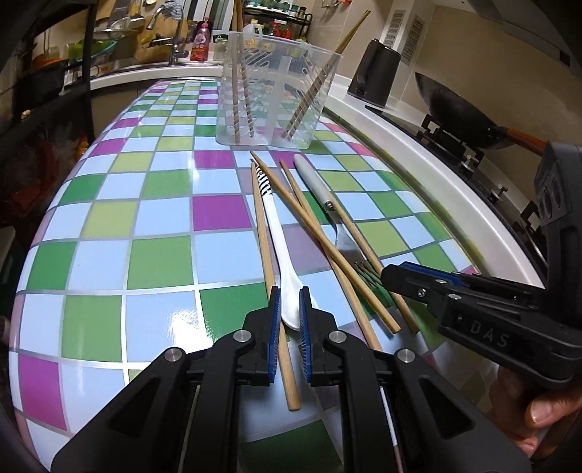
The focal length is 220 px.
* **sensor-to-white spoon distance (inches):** 6.7
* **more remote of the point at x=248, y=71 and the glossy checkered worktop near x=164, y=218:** point at x=248, y=71
